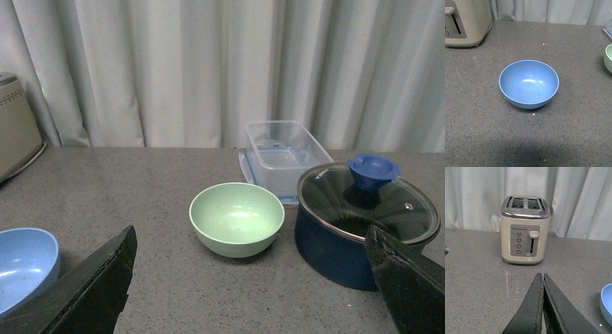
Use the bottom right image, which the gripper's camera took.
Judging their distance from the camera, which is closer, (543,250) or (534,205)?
(543,250)

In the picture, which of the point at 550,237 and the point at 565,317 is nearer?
the point at 565,317

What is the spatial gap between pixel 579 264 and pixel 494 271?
31.1 centimetres

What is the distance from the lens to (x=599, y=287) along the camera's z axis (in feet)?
1.413

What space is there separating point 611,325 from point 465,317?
0.326 m

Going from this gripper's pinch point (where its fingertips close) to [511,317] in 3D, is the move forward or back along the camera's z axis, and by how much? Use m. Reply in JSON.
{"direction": "forward", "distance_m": 0.219}

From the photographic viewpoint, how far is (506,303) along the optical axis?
35.1 centimetres

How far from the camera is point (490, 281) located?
1.357 ft

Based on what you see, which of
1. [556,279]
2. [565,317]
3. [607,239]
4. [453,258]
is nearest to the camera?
[565,317]

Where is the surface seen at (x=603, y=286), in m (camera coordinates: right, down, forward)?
(0.234, 0.112, 0.434)

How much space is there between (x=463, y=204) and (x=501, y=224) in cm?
33.2

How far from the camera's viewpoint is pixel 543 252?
47.4 cm

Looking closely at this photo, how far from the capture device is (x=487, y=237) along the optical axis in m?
0.652

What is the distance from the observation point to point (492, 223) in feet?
2.258

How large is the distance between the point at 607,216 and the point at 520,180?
41.8 cm

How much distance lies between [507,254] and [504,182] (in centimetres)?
32.3

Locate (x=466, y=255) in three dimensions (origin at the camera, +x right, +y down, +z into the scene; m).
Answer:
(-0.232, 0.020, 0.515)

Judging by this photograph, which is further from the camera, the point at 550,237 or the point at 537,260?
the point at 550,237

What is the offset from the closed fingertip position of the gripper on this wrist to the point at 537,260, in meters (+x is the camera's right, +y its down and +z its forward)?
(0.022, 0.014, 0.371)

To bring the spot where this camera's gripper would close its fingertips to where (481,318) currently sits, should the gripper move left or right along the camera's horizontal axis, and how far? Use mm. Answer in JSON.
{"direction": "left", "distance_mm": 117}

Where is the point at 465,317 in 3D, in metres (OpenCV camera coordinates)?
(-0.144, 0.153, 0.312)

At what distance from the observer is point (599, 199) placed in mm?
601

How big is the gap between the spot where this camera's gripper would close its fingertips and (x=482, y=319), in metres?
0.275

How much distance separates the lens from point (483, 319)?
310 mm

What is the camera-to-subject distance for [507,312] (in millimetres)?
331

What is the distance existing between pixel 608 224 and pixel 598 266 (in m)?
0.255

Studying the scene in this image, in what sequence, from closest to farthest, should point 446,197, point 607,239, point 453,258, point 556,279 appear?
point 556,279 < point 453,258 < point 446,197 < point 607,239
